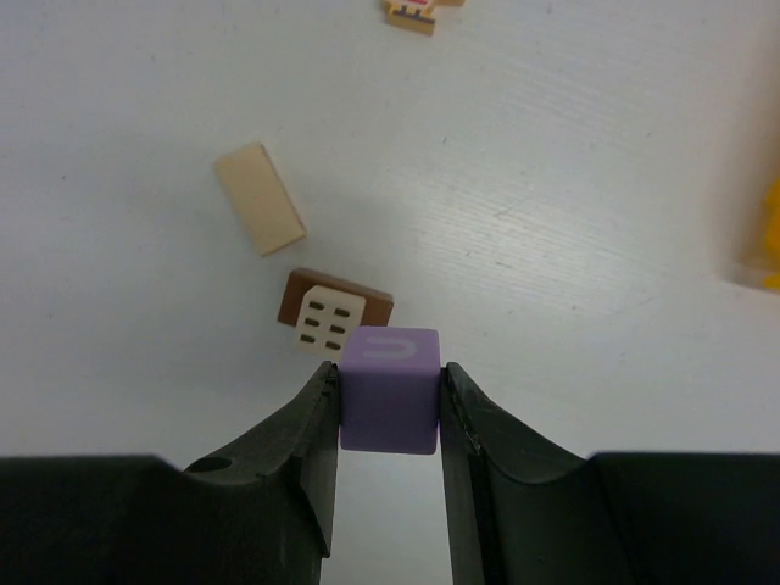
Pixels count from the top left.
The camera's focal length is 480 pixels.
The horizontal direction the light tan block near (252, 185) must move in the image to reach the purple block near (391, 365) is right.
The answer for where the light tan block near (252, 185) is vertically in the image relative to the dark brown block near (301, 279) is up.
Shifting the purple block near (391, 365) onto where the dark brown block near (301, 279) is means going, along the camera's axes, 5.0 cm to the left, 2.8 cm up and 12.9 cm forward.
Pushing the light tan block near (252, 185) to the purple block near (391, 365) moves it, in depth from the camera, closer
